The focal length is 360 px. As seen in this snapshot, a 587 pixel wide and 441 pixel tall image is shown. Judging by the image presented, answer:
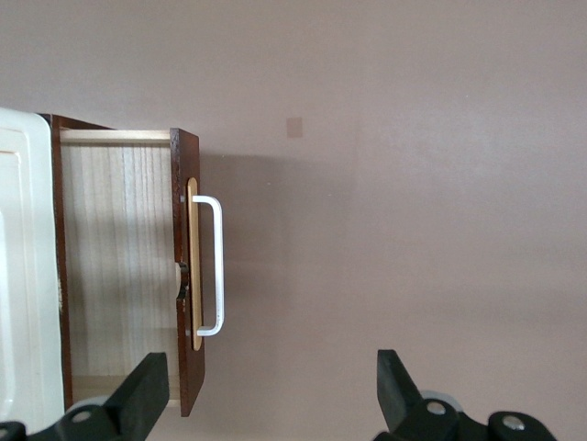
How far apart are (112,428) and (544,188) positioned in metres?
0.620

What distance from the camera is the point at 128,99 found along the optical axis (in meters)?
0.533

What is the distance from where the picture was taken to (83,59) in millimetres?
526

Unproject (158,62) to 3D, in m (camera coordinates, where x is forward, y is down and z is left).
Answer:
(0.524, -0.240, 0.204)

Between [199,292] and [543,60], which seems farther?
[543,60]

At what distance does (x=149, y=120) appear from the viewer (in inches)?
21.12

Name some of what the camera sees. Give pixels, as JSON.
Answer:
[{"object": "handle", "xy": [219, 267]}]

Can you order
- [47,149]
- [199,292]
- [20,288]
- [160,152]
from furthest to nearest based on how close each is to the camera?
[199,292], [160,152], [47,149], [20,288]

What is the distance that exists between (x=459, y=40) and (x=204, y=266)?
0.509 metres

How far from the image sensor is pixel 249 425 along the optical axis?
611 millimetres

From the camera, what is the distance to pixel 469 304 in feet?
1.854

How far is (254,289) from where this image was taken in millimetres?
572

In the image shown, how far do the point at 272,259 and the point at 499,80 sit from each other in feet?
1.401

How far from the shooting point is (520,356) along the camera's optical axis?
57.6 cm

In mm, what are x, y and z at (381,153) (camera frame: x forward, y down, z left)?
(534, -107, -128)

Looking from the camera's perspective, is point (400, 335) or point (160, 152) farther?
point (400, 335)

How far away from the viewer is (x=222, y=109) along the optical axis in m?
0.531

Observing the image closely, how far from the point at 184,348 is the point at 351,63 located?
0.442 m
